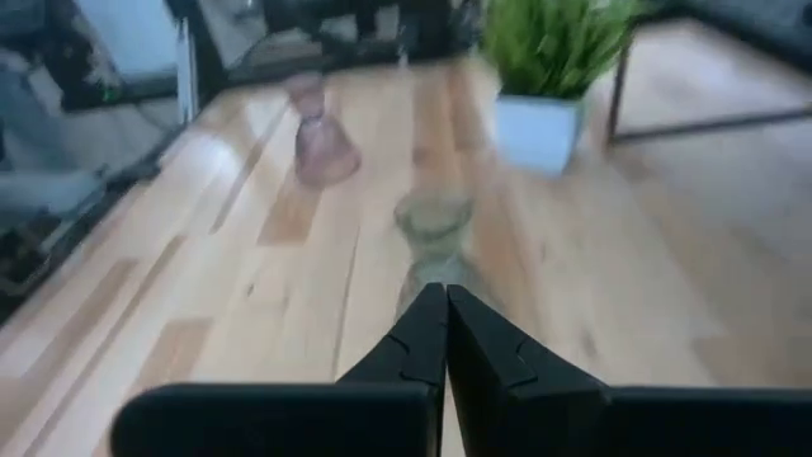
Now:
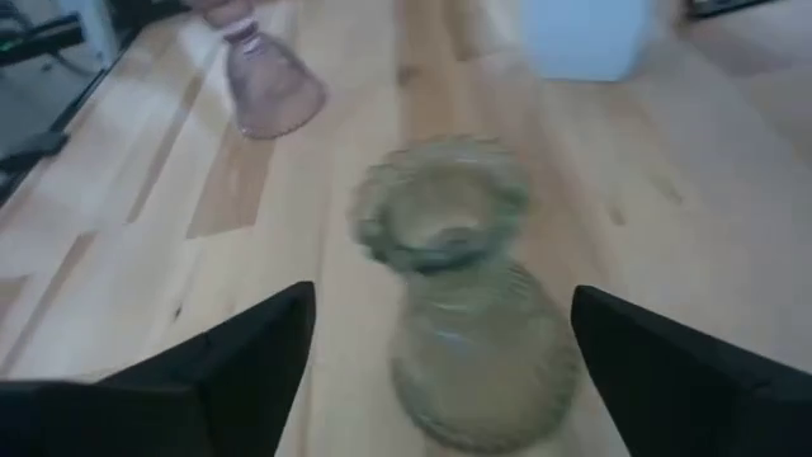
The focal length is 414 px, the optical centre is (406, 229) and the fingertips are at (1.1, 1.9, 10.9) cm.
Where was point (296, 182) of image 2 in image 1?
[336, 219]
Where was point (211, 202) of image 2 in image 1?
[274, 225]
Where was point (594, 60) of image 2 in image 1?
[543, 160]
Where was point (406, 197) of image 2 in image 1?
[418, 209]
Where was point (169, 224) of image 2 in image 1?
[243, 236]
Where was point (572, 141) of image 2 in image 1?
[523, 209]
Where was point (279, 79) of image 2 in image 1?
[331, 148]
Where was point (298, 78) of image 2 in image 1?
[344, 149]
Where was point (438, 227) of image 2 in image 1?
[432, 223]
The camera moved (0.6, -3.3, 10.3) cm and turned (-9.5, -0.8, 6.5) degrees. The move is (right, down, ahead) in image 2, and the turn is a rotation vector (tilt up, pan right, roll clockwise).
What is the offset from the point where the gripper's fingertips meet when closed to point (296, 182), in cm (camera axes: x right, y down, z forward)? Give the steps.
In image 1: (336, 219)
Lens distortion: small
With the camera's turn undone = (336, 219) rotated by (9.5, 0.8, -6.5) degrees = (336, 158)
Parallax in x = 336 - 296 = 40 px
Pixels from centre = 336 - 406 = -70 px
Depth = (focal length * move right - pixels from centre * move ahead) / parallax = (414 * 0.6 - (-70) * 10.3) / 40 = (248.4 - (-721)) / 40 = 969.4 / 40 = 24.2 cm
Right of the camera = (x - centre x) * depth / focal length = (296 - 406) * 24.2 / 414 = -6.4 cm
Down from the camera = (y - centre y) * depth / focal length = (182 - 229) * 24.2 / 414 = -2.7 cm
From the fingertips = (right, down, depth) - fingertips = (-6.4, -2.7, 24.2) - (1.1, 1.9, 10.9) = (-7.5, -4.6, 13.3) cm
If I closed now, would that point be between the fingertips? no
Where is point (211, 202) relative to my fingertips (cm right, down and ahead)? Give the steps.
In image 1: (274, 225)
Lens distortion: small
With the camera's turn undone = (274, 225) rotated by (9.5, 0.8, -6.5) degrees = (275, 171)
Parallax in x = 275 - 211 = 64 px
Pixels from centre = 275 - 406 = -131 px
Depth = (focal length * move right - pixels from centre * move ahead) / parallax = (414 * 0.6 - (-131) * 10.3) / 64 = (248.4 - (-1349.3)) / 64 = 1597.7 / 64 = 25.0 cm
Right of the camera = (x - centre x) * depth / focal length = (211 - 406) * 25.0 / 414 = -11.8 cm
Down from the camera = (y - centre y) * depth / focal length = (202 - 229) * 25.0 / 414 = -1.6 cm
From the fingertips = (right, down, depth) - fingertips = (-11.8, -1.6, 25.0) - (1.1, 1.9, 10.9) = (-12.9, -3.5, 14.1) cm
If I closed now, would that point be between the fingertips? no
